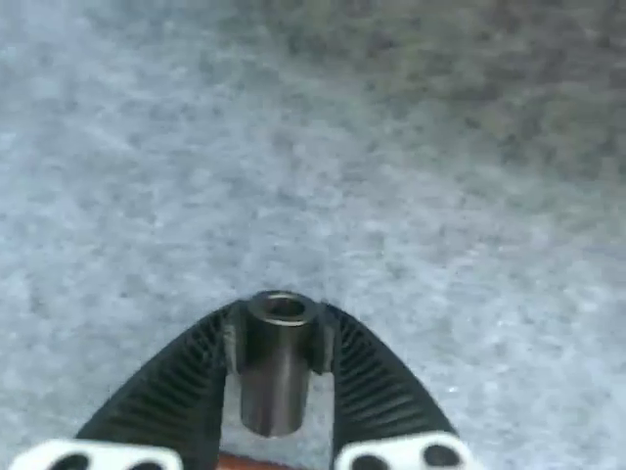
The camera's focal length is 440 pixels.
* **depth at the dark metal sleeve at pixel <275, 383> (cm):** 11.1
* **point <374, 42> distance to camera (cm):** 9.5
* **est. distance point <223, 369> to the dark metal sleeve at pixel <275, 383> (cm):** 1.4
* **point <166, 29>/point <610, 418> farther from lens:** point <610, 418>
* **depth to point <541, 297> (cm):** 11.3
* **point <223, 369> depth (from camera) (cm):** 10.5
